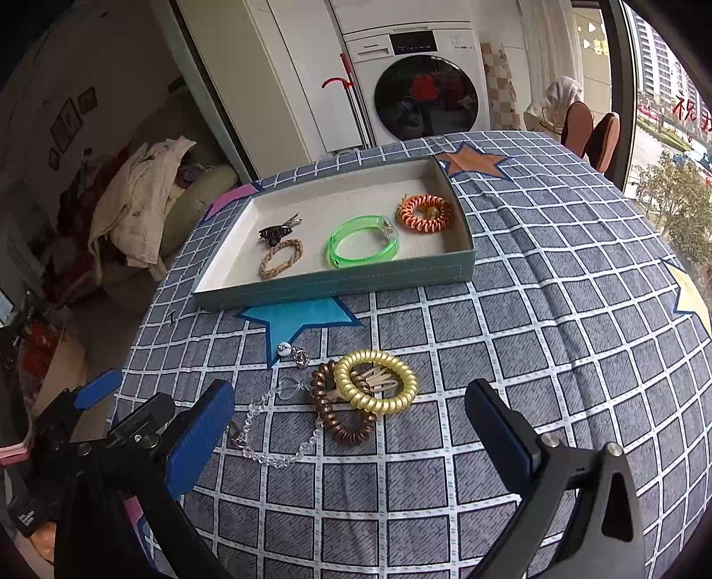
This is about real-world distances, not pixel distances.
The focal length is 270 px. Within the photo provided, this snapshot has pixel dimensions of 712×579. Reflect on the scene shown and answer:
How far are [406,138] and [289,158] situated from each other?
0.58 metres

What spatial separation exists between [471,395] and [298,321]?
0.18 metres

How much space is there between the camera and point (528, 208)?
0.26 m

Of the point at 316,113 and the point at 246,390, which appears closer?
the point at 246,390

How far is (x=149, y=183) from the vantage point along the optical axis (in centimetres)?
85.6

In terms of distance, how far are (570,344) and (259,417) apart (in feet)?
0.83

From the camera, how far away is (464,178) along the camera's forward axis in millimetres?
328

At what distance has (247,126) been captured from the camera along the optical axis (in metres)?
0.91

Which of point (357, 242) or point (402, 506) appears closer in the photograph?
point (402, 506)

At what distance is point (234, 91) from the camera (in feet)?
2.53

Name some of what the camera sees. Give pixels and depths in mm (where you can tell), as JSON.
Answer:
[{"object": "shallow tray", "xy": [337, 285], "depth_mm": 241}, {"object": "braided bracelet", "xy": [280, 258]}, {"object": "checked tablecloth", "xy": [556, 338], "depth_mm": 166}, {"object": "clear bead chain", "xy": [271, 422]}, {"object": "gold coil hair tie", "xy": [376, 380]}, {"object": "brown coil hair tie", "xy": [340, 411]}]

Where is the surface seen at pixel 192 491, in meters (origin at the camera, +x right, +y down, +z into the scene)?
(-0.132, 0.159, 0.164)

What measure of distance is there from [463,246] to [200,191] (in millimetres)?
1052

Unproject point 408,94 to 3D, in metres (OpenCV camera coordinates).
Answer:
(0.275, -0.958, 0.960)

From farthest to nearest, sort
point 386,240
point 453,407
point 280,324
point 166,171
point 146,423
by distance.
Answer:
point 166,171 → point 386,240 → point 280,324 → point 453,407 → point 146,423

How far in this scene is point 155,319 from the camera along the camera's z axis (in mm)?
338

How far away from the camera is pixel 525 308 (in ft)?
0.62

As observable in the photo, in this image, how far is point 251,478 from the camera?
16.6 centimetres
